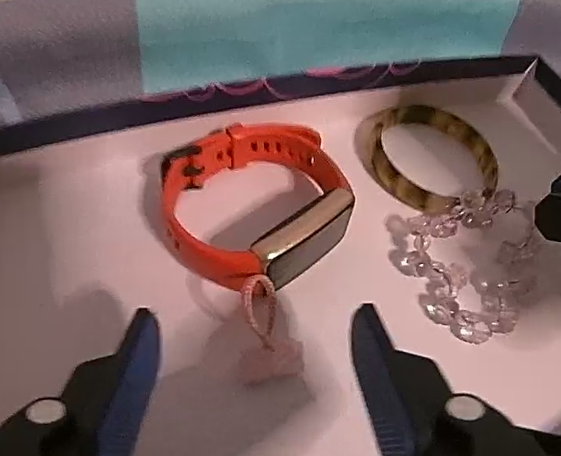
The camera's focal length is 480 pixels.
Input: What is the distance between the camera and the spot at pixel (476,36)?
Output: 28.4 cm
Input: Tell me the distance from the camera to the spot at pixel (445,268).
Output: 17.4 cm
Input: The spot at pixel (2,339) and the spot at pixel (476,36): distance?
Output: 31.4 cm
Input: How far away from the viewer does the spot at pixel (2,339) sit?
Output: 13.3 cm
